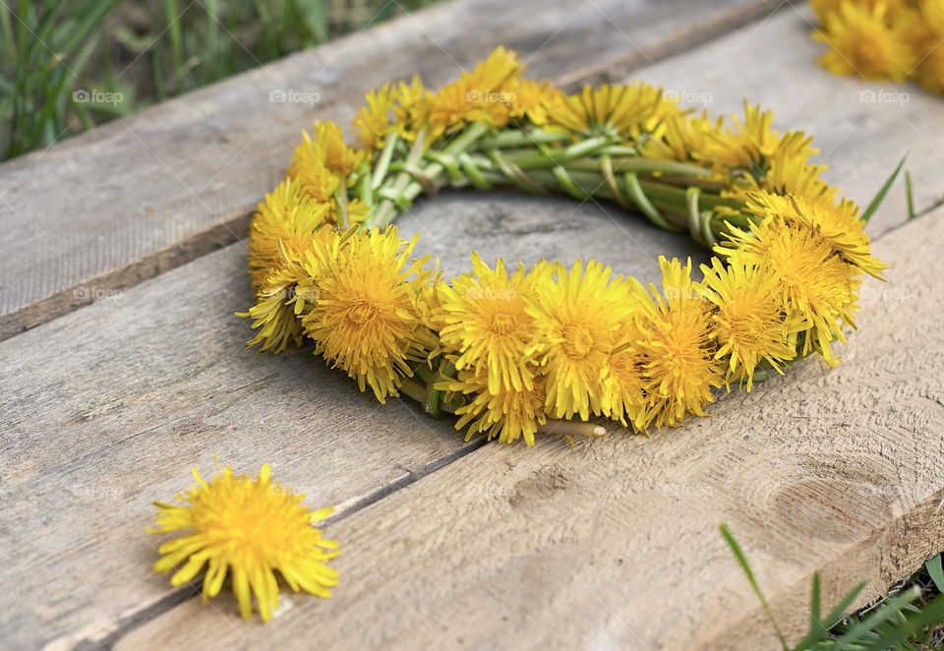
**The yellow dandelion flower at (245, 539): how wide?**
4.7 centimetres

**how big is the dandelion wreath at (557, 308) lengthwise**
18.1 centimetres

